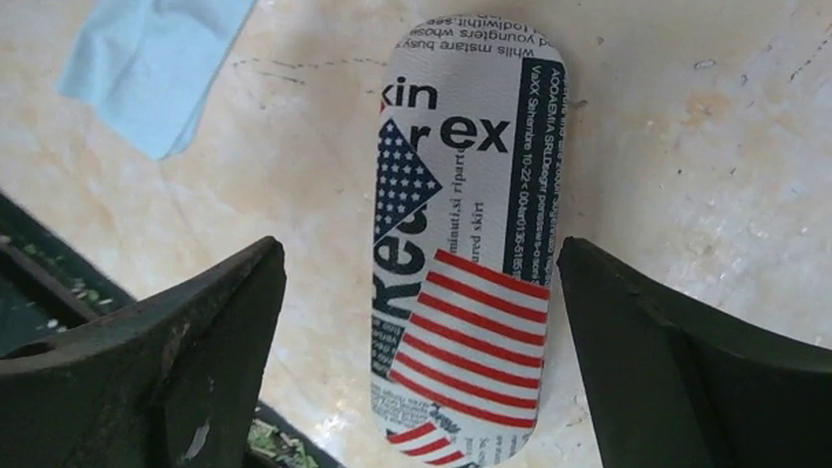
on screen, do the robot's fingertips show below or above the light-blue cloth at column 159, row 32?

Below

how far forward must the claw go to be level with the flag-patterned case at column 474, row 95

0.043 m

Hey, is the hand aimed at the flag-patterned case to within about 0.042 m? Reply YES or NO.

YES

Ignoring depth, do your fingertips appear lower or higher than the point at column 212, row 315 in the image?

Higher

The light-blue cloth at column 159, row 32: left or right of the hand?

Left

